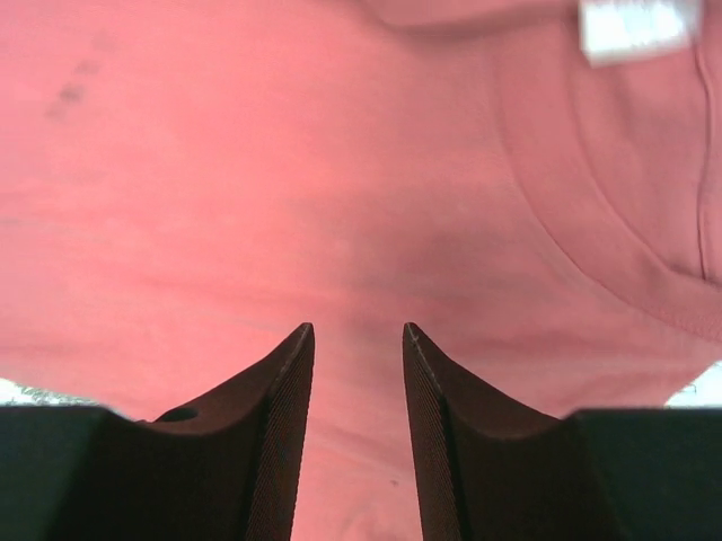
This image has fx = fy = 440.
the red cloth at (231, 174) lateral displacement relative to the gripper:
left by 51 mm
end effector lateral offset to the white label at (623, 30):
right by 67 mm
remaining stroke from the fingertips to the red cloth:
64 mm
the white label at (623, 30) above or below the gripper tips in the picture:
above
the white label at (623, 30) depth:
110 mm
